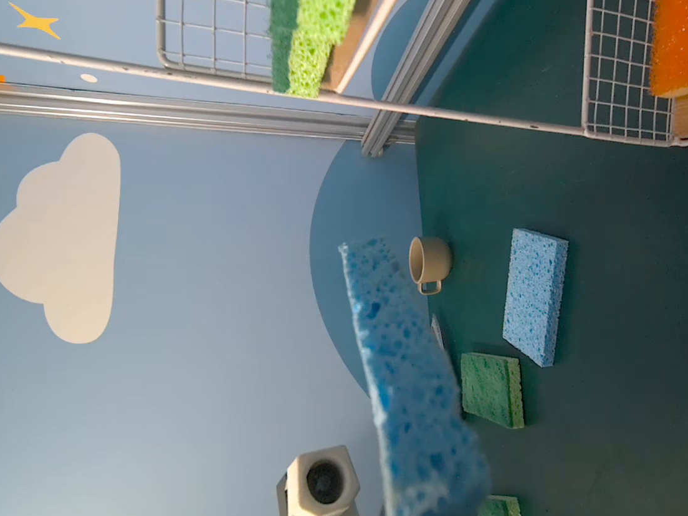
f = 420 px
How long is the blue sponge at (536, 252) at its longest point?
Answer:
My estimate is 11.9 centimetres.
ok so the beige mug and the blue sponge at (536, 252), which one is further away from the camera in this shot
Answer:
The beige mug is further.
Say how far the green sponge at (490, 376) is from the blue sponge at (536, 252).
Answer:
Around 15.9 centimetres.
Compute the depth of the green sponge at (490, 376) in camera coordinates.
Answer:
Roughly 49.8 centimetres from the viewpoint.
